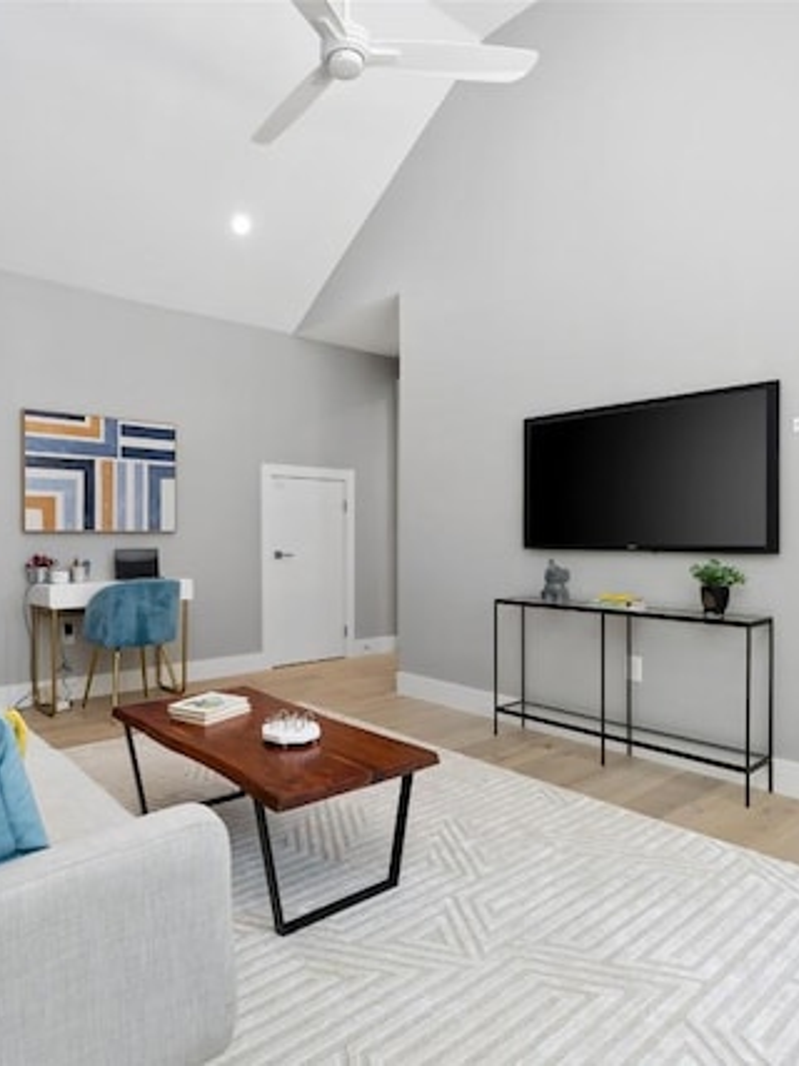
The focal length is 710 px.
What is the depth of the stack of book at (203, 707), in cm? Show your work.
Opposite edges: (171, 718), (248, 698)
Actual size ≈ 28.5 cm
Size in pixels = sqrt((248 - 171)^2 + (718 - 698)^2) = 80 px
Depth = focal length * actual size / size in pixels = 710 * 28.5 / 80 = 252.9 cm
